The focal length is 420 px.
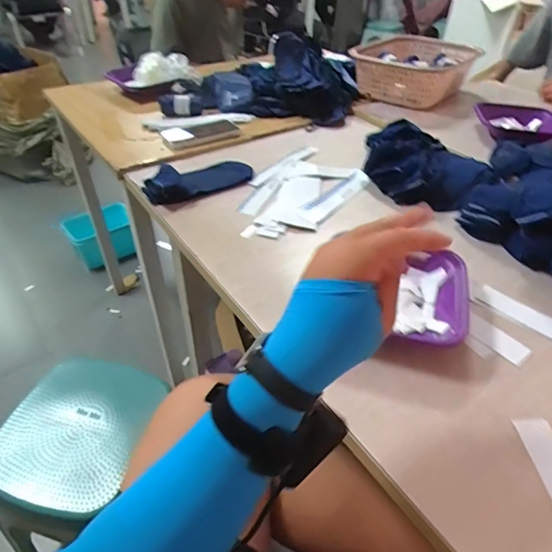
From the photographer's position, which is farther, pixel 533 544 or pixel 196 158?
pixel 196 158

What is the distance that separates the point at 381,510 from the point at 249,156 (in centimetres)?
71.6

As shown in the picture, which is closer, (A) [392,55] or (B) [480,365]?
(B) [480,365]

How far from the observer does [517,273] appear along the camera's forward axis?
59.8cm

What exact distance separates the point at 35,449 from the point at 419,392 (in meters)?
0.673

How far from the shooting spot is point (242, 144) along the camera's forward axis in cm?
91.4

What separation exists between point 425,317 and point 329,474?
0.220 metres

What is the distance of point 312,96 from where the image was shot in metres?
1.067

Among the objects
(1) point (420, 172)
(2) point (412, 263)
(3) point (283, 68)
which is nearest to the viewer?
(2) point (412, 263)

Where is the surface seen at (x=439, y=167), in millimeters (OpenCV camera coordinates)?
(290, -192, 739)

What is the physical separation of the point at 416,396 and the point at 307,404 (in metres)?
0.172

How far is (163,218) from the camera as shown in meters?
0.674

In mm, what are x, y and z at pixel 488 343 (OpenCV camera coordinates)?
(250, 79, 490)

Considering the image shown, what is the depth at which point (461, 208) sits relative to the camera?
2.249 feet

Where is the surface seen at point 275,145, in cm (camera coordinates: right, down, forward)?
(-0.1, -29.2, 93.6)

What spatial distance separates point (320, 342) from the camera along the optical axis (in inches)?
11.70

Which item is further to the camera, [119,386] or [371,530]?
[119,386]

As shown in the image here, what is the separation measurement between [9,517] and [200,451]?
62.9 centimetres

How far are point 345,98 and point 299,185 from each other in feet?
1.513

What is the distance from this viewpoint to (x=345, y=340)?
0.298 m

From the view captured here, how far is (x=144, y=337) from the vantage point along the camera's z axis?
1.765m

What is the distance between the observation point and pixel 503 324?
0.514 metres

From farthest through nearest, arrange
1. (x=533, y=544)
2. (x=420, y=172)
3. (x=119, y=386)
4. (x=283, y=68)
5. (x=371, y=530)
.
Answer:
1. (x=283, y=68)
2. (x=119, y=386)
3. (x=420, y=172)
4. (x=371, y=530)
5. (x=533, y=544)
